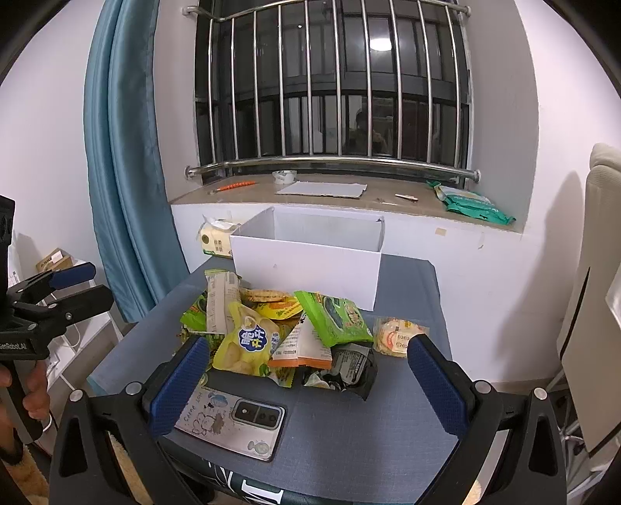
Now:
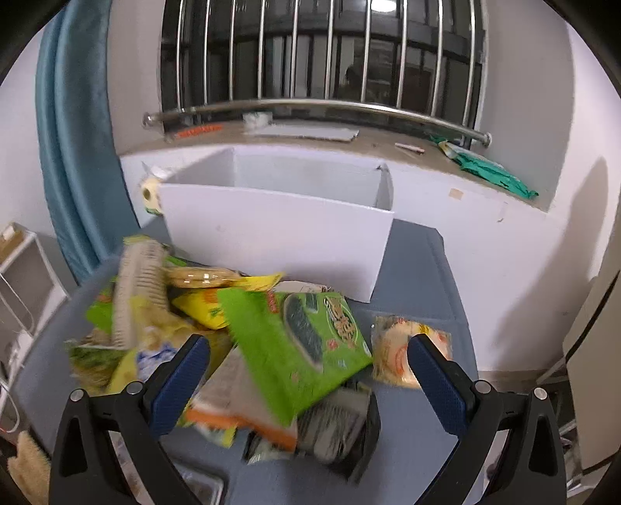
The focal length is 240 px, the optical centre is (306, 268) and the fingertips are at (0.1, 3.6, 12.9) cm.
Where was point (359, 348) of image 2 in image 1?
[364, 330]
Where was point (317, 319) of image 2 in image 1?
[339, 310]
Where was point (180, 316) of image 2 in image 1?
[260, 314]
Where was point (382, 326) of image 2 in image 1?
[381, 322]
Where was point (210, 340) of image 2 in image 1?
[280, 326]
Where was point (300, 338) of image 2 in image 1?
[332, 316]
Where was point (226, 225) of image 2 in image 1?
[279, 264]
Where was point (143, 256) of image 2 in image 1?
[227, 282]
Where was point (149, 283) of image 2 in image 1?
[232, 298]
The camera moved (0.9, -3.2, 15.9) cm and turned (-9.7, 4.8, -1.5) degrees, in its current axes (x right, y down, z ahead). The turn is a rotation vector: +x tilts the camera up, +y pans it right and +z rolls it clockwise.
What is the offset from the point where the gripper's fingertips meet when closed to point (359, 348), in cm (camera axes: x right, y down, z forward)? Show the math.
In image 1: (364, 330)
Lens distortion: small
Corrected for the turn = (364, 330) rotated by (9.7, -4.8, 1.5) degrees = (341, 289)
Parallax in y = 289 - 348 = -59 px
Pixels from centre = 289 - 268 = 21 px
Depth = (focal length × move down - pixels from centre × move ahead) / parallax = (240 × (-3.2) - 21 × 15.9) / (-59) = (-768 - 333.9) / (-59) = -1101.9 / (-59) = 18.7 cm
Right of the camera ≈ 4.4 cm
Down from the camera ≈ 6.6 cm
Offset = (right, down, depth) - fingertips = (4.4, 6.6, 18.7) - (0.1, 3.6, 12.9) = (4.3, 3.0, 5.8) cm
Is that point where the fingertips would close? no
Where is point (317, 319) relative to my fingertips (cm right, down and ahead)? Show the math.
In image 1: (339, 310)
Lens distortion: small
Corrected for the turn = (339, 310) rotated by (9.7, -4.8, 1.5) degrees = (318, 269)
Parallax in y = 269 - 319 = -50 px
Pixels from centre = 269 - 268 = 1 px
Depth = (focal length × move down - pixels from centre × move ahead) / parallax = (240 × (-3.2) - 1 × 15.9) / (-50) = (-768 - 15.9) / (-50) = -783.9 / (-50) = 15.7 cm
Right of the camera = (x - centre x) × depth / focal length = (317 - 306) × 15.7 / 240 = 0.7 cm
Down from the camera = (y - centre y) × depth / focal length = (319 - 268) × 15.7 / 240 = 3.3 cm
Offset = (right, down, depth) - fingertips = (0.7, 3.3, 15.7) - (0.1, 3.6, 12.9) = (0.6, -0.3, 2.8) cm
Is that point where the fingertips would close? no
